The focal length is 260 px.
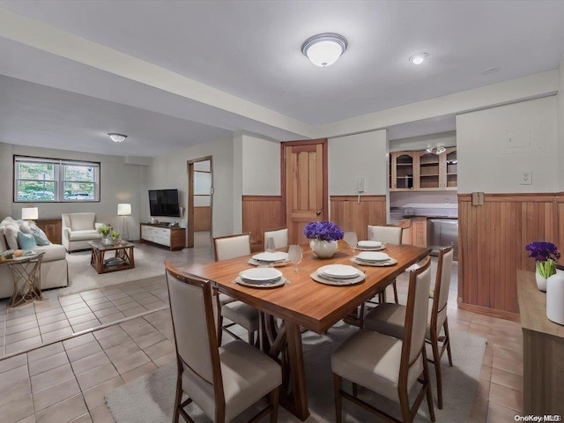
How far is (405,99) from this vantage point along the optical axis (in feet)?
10.1

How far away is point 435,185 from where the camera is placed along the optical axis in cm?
519

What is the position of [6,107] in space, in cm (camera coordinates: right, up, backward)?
(-372, 141, -356)

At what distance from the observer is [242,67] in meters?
2.33

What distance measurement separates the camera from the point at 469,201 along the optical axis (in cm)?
291

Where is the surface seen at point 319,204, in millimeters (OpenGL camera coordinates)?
(600, 120, -4227)

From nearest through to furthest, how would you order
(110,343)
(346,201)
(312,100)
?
1. (110,343)
2. (312,100)
3. (346,201)

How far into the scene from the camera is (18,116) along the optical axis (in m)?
3.96

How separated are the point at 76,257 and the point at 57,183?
2368mm

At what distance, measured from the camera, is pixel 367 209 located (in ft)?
12.6

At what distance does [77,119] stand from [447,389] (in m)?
5.48

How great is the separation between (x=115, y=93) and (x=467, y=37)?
290cm

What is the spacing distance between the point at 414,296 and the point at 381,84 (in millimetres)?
2303

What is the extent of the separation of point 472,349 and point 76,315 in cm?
375

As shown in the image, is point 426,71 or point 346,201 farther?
point 346,201

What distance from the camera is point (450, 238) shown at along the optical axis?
5.00 m

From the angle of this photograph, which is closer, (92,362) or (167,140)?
(92,362)

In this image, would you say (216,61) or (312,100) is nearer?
(216,61)

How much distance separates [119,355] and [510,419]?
2.59m

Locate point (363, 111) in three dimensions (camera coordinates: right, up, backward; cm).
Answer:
(108, 133, -350)

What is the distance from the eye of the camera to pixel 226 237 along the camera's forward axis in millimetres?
2361

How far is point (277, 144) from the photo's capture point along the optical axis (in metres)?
4.39

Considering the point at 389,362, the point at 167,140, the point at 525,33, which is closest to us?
the point at 389,362
